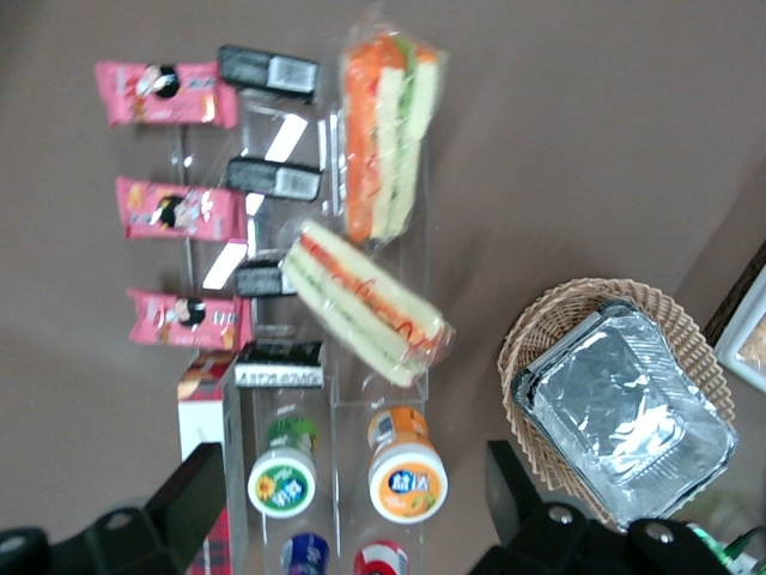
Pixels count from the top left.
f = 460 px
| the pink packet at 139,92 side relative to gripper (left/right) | left |
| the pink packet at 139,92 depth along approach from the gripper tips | 10.9 in |
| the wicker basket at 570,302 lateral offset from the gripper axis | 8.0 in to the right |
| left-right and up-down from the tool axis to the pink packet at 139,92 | 8.4 in to the left, 7.6 in up |
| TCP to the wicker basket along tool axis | 13.5 in |
